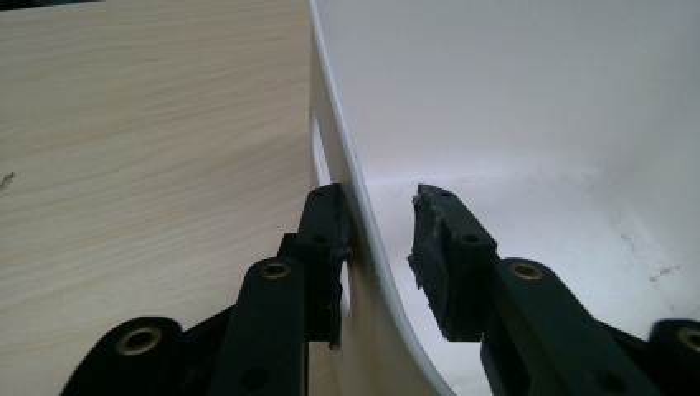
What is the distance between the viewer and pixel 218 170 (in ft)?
0.841

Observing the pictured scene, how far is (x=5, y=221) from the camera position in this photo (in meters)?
0.217

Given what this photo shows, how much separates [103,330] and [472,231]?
201mm

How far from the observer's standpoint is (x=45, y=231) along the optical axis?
216 mm

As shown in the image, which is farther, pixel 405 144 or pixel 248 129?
pixel 248 129

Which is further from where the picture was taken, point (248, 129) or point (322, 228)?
point (248, 129)

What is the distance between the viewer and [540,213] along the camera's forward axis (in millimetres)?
253

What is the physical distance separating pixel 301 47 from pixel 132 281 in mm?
263

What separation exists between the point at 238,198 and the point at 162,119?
10.0cm

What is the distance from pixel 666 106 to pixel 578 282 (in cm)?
13.7

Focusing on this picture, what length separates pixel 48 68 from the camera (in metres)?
0.298

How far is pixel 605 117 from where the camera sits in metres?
0.259

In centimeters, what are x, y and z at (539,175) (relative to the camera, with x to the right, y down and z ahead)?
(14.2, -1.7, 26.9)

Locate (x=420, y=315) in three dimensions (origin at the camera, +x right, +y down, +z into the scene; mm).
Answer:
(40, 67, 204)

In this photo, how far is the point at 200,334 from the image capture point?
0.065 metres

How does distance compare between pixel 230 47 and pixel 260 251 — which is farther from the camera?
pixel 230 47

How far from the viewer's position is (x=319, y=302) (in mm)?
77

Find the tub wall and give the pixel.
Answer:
(355,165)
